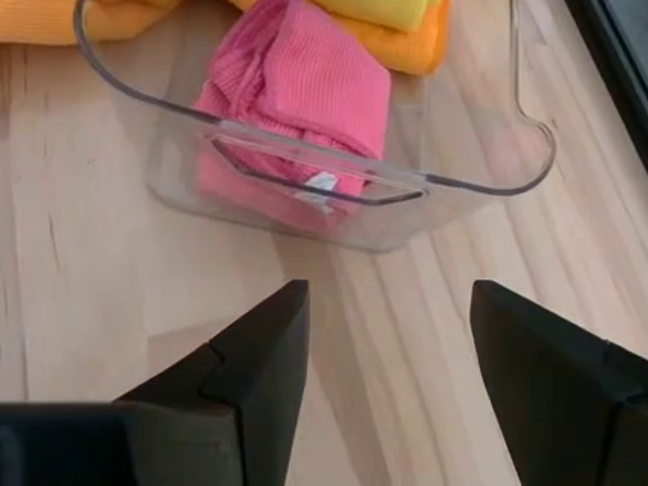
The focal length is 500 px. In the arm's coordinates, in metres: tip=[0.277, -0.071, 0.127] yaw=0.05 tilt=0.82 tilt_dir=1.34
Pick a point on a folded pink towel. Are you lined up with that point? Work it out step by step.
Folded pink towel: pixel (303, 95)
Spot straight below the gripper: (290, 370)
Offset right in the picture ≈ -0.010 m, after correcting for the viewing angle (in raw pixels, the point is right of the landing spot)
Offset up in the picture ≈ 0.113 m
Picture right, in the arm's axes = (cos(yaw), sin(yaw)) = (cos(0.05), sin(0.05)) = (0.999, 0.050)
Picture up, in the arm's axes = (-sin(yaw), cos(yaw)) = (-0.050, 0.999)
Move = offset right * picture right + offset up * picture up = -0.010 * (0.999, 0.050) + 0.113 * (-0.050, 0.999) = (-0.016, 0.112) m
Target = tip + move = (0.277, -0.071) + (-0.016, 0.112) = (0.261, 0.041) m
Distance to move = sqrt((-0.016)^2 + 0.112^2) = 0.113 m
Lined up (within 0.02 m)? 0.113 >= 0.02, so no
